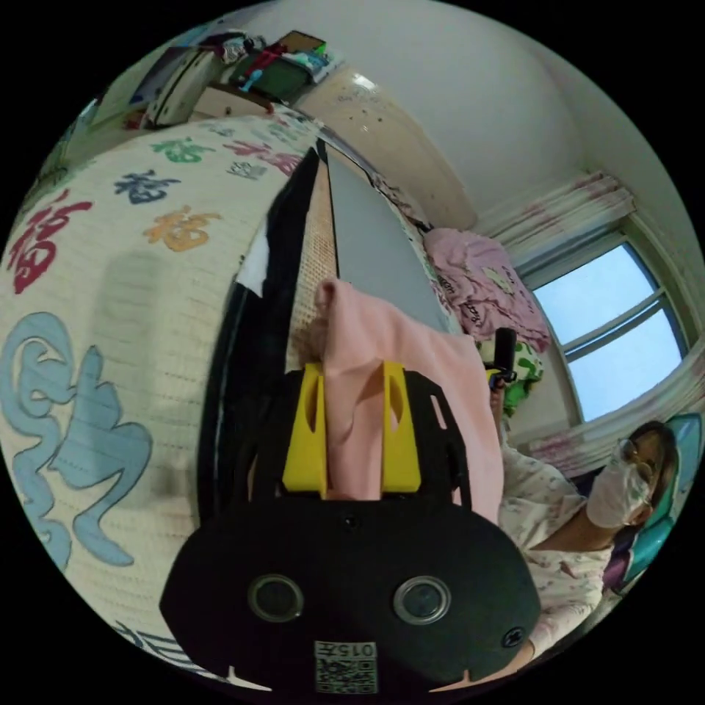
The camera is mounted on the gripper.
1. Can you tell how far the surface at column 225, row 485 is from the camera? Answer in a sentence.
The surface at column 225, row 485 sits about 107 millimetres away.
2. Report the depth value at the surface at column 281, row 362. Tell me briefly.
Roughly 176 millimetres.
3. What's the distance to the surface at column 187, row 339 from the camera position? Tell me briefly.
Maybe 125 millimetres.
